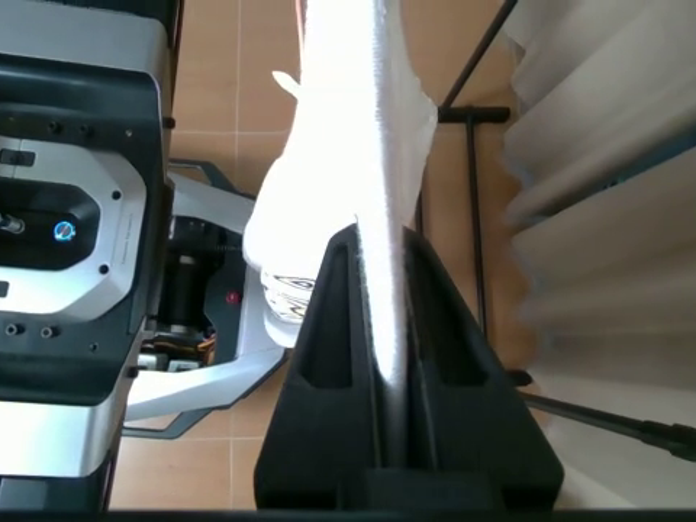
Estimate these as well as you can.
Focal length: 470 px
Point (x=564, y=247) is how far from the camera?

Roughly 110.0cm.

camera to point (x=108, y=157) distance pls

Somewhere near 37.6cm.

How much distance separates the camera from point (x=471, y=129)?

That's 131.6cm.

Estimate how far from the lens point (x=666, y=68) is.

Its depth is about 73.2cm.

How far is point (x=487, y=299) from me, looking through this camera?

It's about 126.5cm away.

